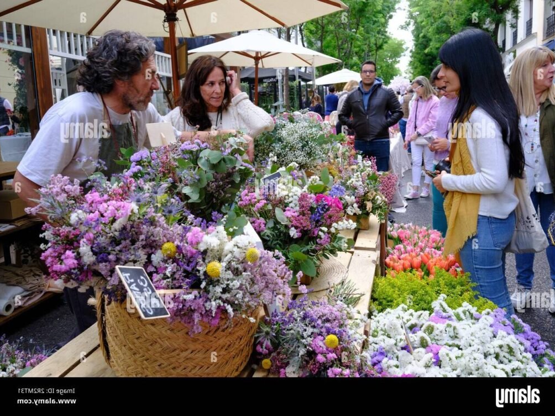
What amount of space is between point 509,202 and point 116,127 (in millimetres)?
2012

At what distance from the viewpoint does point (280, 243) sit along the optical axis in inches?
89.7

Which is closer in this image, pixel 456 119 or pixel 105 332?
pixel 105 332

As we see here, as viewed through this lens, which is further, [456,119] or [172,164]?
[456,119]

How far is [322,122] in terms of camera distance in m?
5.34

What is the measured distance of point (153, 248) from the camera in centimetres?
139

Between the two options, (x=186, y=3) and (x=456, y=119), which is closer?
(x=456, y=119)

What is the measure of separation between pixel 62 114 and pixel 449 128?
6.32 feet

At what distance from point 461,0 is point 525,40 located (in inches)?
194

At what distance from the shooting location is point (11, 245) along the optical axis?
186 inches

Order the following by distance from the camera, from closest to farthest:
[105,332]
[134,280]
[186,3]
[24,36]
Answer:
[134,280], [105,332], [186,3], [24,36]

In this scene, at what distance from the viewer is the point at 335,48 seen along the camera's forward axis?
3032 centimetres

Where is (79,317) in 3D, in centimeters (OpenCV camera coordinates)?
(-91, 50, 228)

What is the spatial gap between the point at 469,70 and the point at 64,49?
535 cm

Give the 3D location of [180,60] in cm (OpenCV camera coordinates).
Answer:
(-90, -137, 462)

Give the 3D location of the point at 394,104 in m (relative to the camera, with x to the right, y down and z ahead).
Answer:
(1.73, -1.54, 7.35)

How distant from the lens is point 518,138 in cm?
245

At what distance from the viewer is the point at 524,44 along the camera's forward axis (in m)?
29.2

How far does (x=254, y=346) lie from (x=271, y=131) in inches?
115

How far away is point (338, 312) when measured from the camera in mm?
1770

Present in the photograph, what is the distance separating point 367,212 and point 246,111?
123cm

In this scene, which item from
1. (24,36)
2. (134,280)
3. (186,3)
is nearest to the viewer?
(134,280)

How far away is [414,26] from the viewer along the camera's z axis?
47565 mm
